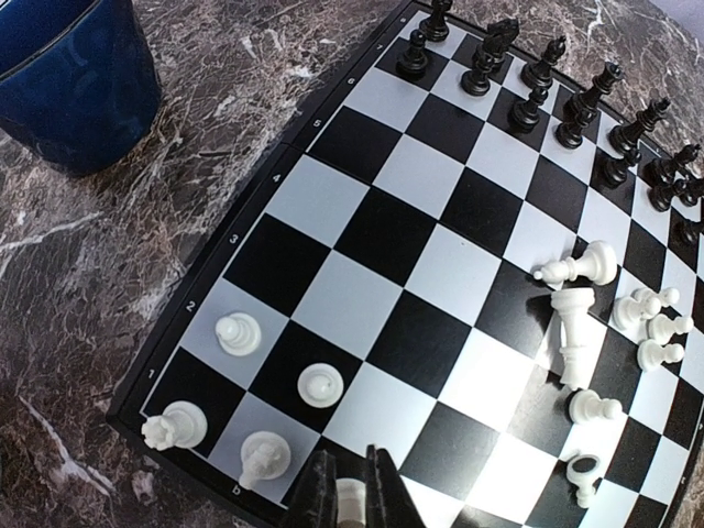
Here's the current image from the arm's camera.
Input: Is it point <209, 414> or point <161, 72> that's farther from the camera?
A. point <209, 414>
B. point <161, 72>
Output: B
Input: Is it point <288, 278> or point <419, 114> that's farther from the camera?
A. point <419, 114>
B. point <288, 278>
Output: A
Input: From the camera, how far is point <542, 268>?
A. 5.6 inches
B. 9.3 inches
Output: A
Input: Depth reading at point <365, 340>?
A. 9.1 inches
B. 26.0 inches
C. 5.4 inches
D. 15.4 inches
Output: C
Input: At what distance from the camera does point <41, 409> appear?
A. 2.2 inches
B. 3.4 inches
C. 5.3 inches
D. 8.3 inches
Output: C
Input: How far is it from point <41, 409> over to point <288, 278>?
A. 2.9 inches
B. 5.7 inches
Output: B
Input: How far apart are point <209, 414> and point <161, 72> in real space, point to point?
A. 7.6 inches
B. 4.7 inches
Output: A
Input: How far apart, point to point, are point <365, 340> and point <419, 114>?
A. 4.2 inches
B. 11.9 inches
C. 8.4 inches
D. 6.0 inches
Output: A
